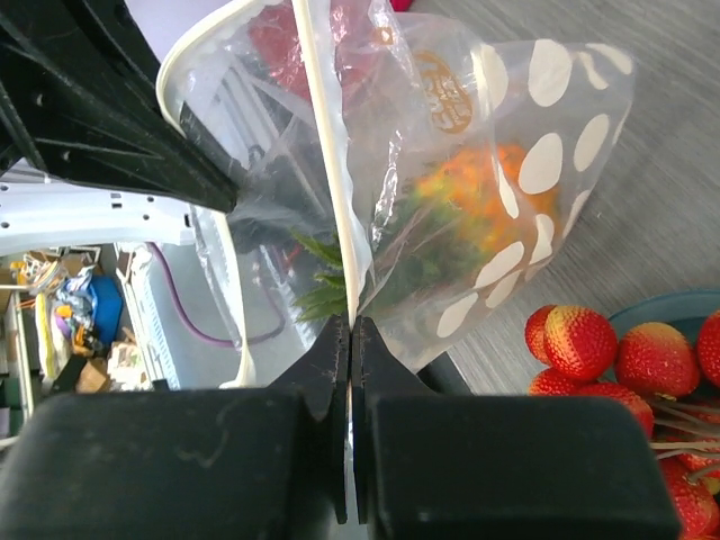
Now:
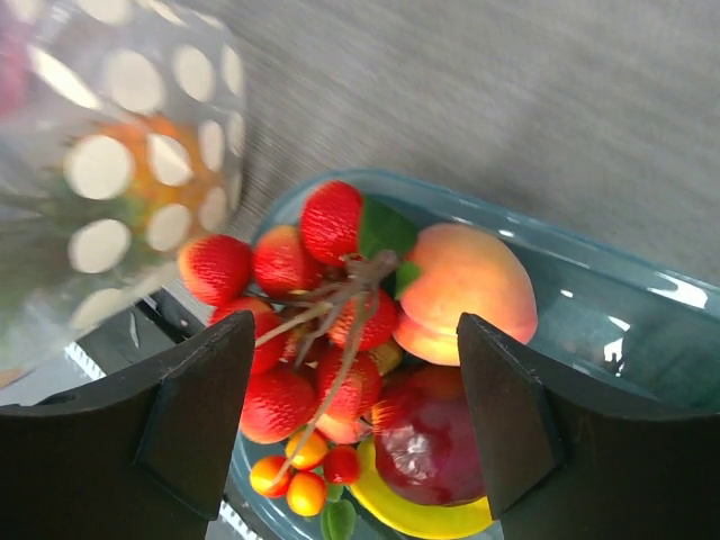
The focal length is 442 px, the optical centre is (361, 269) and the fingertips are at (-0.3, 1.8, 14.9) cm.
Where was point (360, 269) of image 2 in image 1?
out of view
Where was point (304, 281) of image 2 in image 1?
[684, 391]
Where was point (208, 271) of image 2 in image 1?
[584, 344]
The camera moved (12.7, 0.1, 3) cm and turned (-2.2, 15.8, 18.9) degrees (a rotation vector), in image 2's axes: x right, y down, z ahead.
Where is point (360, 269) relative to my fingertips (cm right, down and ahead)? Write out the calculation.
Same point in image 1: out of view, so can't triangulate
Depth by eye ≈ 18.8 cm
Right of the camera = (x - centre x) × depth / focal length = (360 - 361) × 18.8 / 442 = 0.0 cm
Down from the camera = (y - centre y) × depth / focal length = (269 - 269) × 18.8 / 442 = 0.0 cm
Offset = (right, down, depth) - fingertips = (0.0, 0.0, 18.8) - (-0.3, 1.8, 14.9) = (0.3, -1.8, 3.9) cm
Between the fingers? no
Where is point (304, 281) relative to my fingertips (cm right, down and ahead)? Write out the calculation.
Same point in image 1: (684, 391)
Lens distortion: small
Corrected for the turn = (684, 391) rotated by (2.2, -15.8, -18.9) degrees = (541, 281)
Disparity in x = 541 - 304 = 237 px
Pixels from centre = 541 - 361 = 180 px
Depth = (focal length × move right - pixels from centre × move ahead) / disparity = (442 × 12.7 - 180 × 3) / 237 = (5613.4 - 540) / 237 = 5073.4 / 237 = 21.4 cm
Right of the camera = (x - centre x) × depth / focal length = (304 - 361) × 21.4 / 442 = -2.8 cm
Down from the camera = (y - centre y) × depth / focal length = (281 - 269) × 21.4 / 442 = 0.6 cm
Offset = (right, down, depth) - fingertips = (-2.8, 0.6, 21.4) - (-0.3, 1.8, 14.9) = (-2.5, -1.2, 6.5) cm
Between the fingers? no
